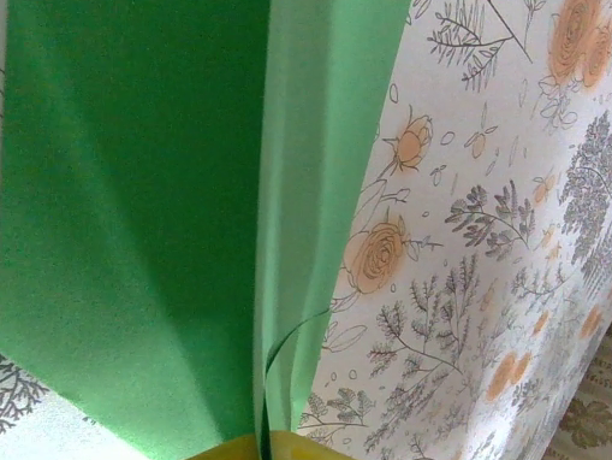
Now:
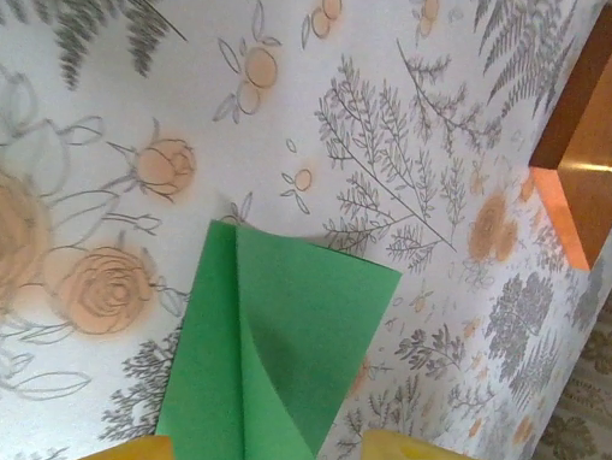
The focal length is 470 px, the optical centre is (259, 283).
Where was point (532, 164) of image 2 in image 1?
out of view
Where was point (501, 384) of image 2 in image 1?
[574, 267]
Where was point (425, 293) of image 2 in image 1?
[486, 128]
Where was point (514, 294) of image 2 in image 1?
[598, 142]
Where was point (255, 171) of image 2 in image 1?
out of view
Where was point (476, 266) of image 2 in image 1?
[556, 92]
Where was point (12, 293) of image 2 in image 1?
out of view
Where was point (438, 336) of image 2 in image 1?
[502, 198]
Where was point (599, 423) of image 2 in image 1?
out of view
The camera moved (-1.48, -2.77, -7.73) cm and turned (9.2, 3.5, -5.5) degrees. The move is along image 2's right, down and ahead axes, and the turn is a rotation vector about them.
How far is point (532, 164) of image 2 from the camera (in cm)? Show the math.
In image 1: out of view, so can't triangulate
Estimated depth: about 30.9 cm
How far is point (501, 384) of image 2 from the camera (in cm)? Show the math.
In image 1: (574, 267)
Lens distortion: small
Without the rotation = (574, 267) rotated by (-9.2, -3.5, 5.5) degrees = (534, 370)
Shift in x = 534 - 501 = 33 px
Pixels from centre = 534 - 259 = 275 px
Depth = (focal length * move right - pixels from centre * move ahead) / shift = (470 * (-1.48) - 275 * (-7.73)) / 33 = (-695.6 - (-2125.75)) / 33 = 1430.15 / 33 = 43.3 cm
